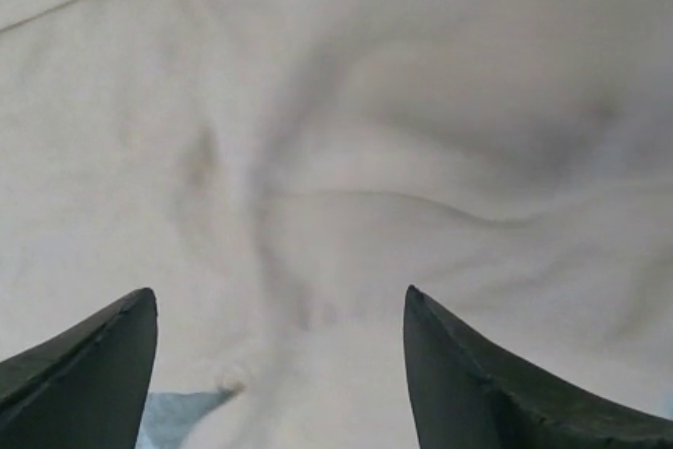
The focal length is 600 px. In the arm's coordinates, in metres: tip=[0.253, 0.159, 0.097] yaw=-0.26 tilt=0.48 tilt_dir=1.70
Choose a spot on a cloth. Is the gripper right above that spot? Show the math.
Cloth: at (484, 89)
Where the gripper would land: (332, 181)
Gap right in the picture ≈ 0.052 m
Gap up in the picture ≈ 0.037 m
Picture right, in the arm's axes = (cos(yaw), sin(yaw)) = (cos(-0.26), sin(-0.26)) = (0.966, -0.257)
Picture up, in the arm's axes = (-sin(yaw), cos(yaw)) = (0.257, 0.966)
Move = gap right · picture right + gap up · picture up = 0.052 · (0.966, -0.257) + 0.037 · (0.257, 0.966) = (0.060, 0.022) m
Goal = tip + move = (0.253, 0.159) + (0.060, 0.022) = (0.313, 0.181) m
Length of the move = √(0.060² + 0.022²) = 0.064 m
Lined up (within 0.02 m)? 0.064 ≥ 0.02, so no
